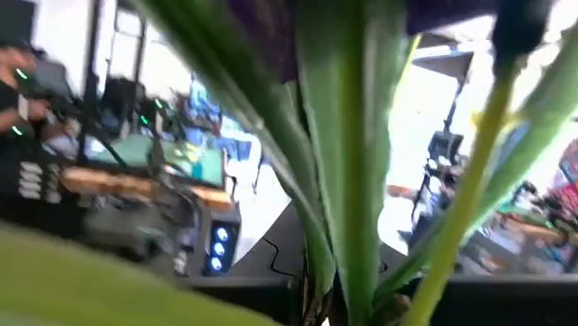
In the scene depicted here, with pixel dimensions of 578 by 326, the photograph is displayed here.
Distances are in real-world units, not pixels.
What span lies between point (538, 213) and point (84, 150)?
12.047 feet

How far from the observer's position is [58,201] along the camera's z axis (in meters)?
1.424

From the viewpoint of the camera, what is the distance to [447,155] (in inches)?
147.64

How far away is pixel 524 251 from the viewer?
2.586 meters

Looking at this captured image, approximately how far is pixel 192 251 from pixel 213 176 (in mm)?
443

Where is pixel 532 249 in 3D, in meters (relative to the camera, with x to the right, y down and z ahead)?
(2.041, 0.723, 2.565)

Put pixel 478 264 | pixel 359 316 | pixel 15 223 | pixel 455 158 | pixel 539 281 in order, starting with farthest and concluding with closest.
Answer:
1. pixel 455 158
2. pixel 478 264
3. pixel 15 223
4. pixel 359 316
5. pixel 539 281

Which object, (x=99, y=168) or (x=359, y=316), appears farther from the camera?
(x=99, y=168)

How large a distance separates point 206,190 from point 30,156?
0.830 m

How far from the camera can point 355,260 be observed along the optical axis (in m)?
0.065

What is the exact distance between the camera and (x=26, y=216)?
1.401 m

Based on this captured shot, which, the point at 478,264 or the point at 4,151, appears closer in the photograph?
the point at 4,151

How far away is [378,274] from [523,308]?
0.027 meters

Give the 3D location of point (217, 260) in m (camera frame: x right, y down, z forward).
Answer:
(-0.496, 0.680, 2.139)

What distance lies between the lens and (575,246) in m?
2.656

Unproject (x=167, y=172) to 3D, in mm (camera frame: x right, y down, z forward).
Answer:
(-664, 51, 1674)

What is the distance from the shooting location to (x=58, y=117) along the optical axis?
64.02 inches

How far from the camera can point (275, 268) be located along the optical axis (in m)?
0.061

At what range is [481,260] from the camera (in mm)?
2996

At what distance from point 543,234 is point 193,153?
288.5cm

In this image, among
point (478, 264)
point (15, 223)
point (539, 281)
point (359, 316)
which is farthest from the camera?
point (478, 264)

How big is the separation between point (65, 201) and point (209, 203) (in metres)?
0.668

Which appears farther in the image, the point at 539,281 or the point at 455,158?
the point at 455,158
